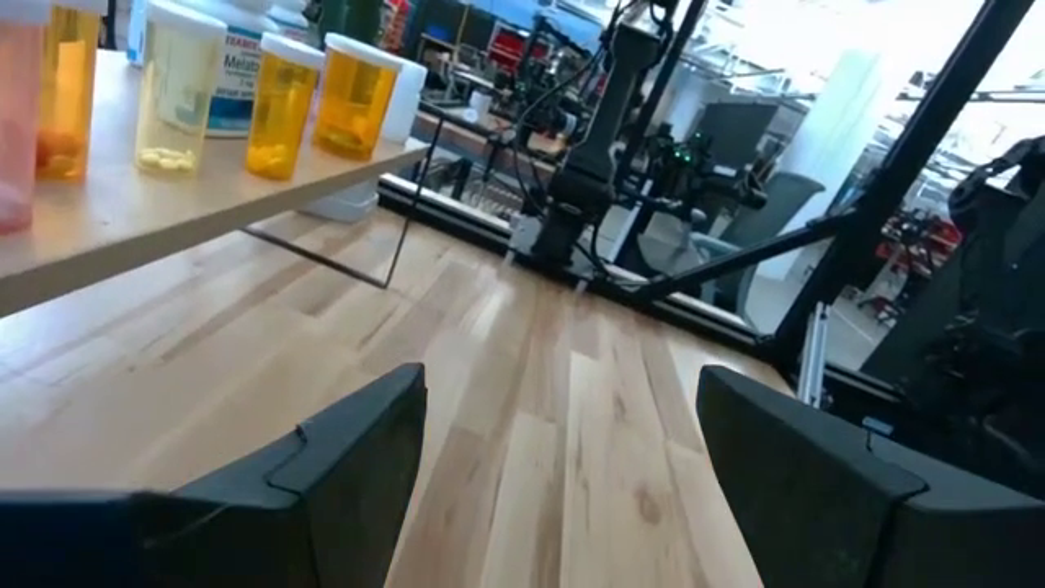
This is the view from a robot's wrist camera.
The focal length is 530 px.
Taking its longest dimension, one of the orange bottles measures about 6.2 cm.
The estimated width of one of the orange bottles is 2.3 cm.
